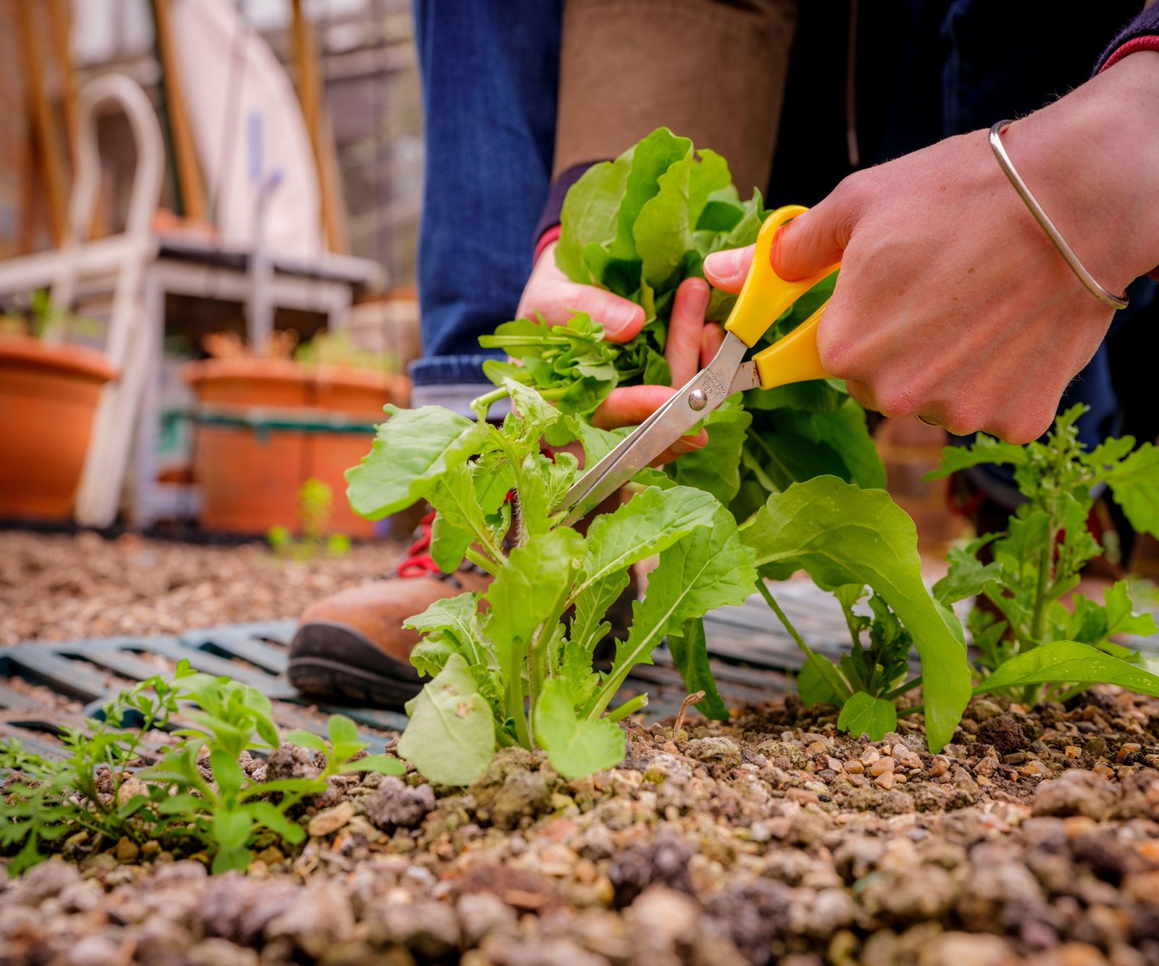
Input: Would you mind estimating how wide the terracotta plant pot @ 272,440 is? [centimeters] Number only.
Output: 27.7
Input: what length is the silver bangle bracelet
[centimeters] Number only.
Output: 7.4
Input: Tell me how far into the scene the silver bangle bracelet sits, measured from the camera. [centimeters] Number only.
Output: 42.8
Input: What's the depth to the scissors @ 718,371? [centimeters] Number only.
Output: 46.5
